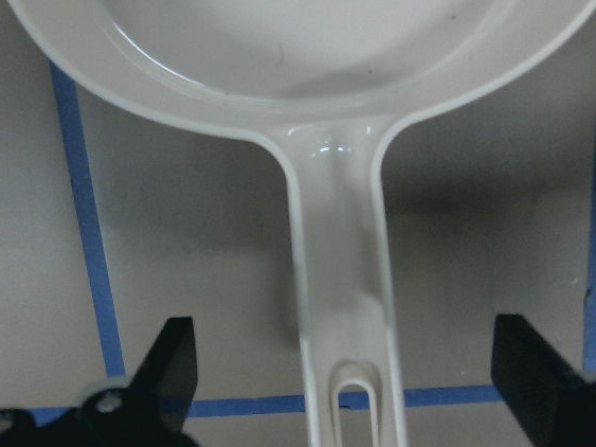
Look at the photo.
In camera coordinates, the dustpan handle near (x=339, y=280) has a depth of 0.172m.
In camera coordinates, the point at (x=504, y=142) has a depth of 0.225m.
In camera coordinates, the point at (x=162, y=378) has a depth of 0.107m.
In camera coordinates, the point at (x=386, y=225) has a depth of 0.230m.
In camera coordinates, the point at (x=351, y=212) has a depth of 0.170m.
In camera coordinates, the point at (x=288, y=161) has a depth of 0.169m.
